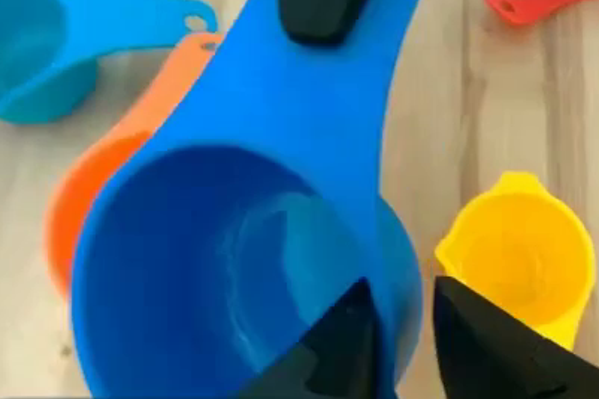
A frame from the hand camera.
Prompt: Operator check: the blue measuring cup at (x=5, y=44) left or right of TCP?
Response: Compared with the jaws, the blue measuring cup at (x=5, y=44) is off to the left.

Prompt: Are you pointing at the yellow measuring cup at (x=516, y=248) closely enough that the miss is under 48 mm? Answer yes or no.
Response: No

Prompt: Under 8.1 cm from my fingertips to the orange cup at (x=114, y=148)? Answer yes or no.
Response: No

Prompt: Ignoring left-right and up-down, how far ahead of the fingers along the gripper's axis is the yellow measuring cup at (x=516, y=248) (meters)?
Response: Along the gripper's pointing direction, the yellow measuring cup at (x=516, y=248) lies ahead of the fingertips by 0.13 m.

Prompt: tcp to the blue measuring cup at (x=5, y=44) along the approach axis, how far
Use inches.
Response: The fingertips would come level with the blue measuring cup at (x=5, y=44) after a forward move of 7 in.

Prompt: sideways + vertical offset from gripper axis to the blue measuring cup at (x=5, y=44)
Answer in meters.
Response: To line the gripper up with the blue measuring cup at (x=5, y=44) in its own frame, it should move 0.20 m to the left and 0.06 m up.

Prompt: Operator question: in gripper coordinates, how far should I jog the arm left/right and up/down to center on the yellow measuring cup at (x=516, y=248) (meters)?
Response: To line the gripper up with the yellow measuring cup at (x=516, y=248) in its own frame, it should move 0.07 m to the right and 0.04 m down.

